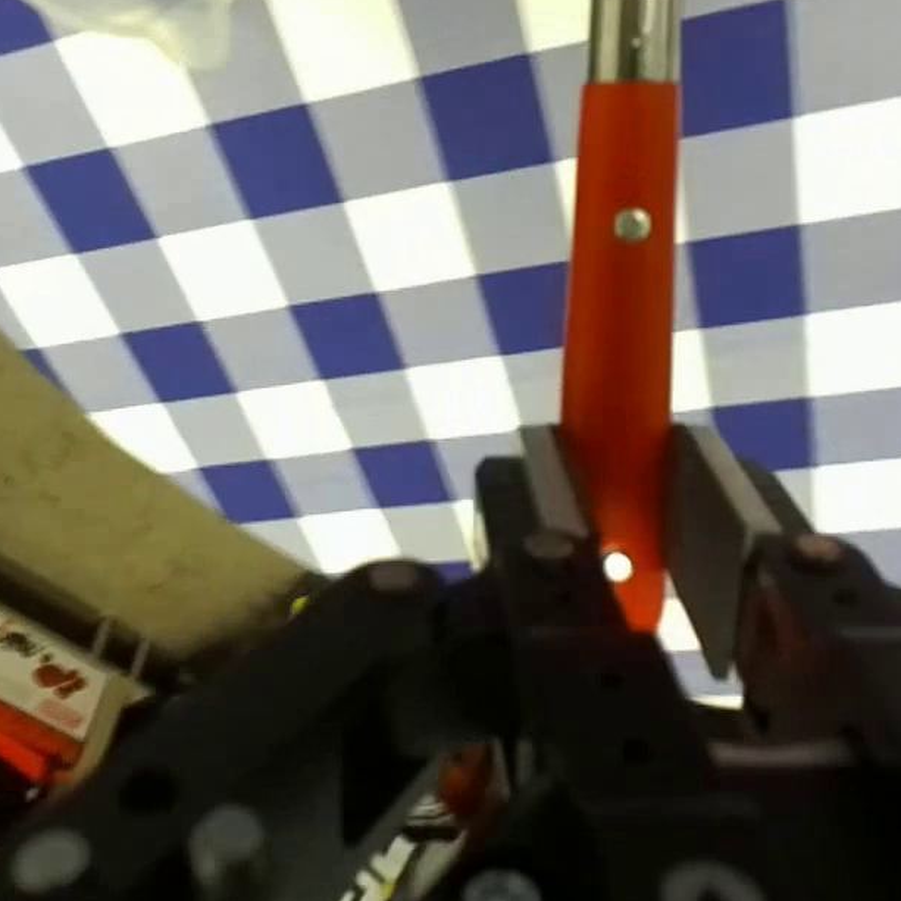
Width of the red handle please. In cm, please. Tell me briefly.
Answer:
Best guess: 1.5cm.
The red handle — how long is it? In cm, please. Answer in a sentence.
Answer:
That's around 6.8cm.
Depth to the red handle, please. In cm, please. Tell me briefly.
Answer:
15.5cm or so.
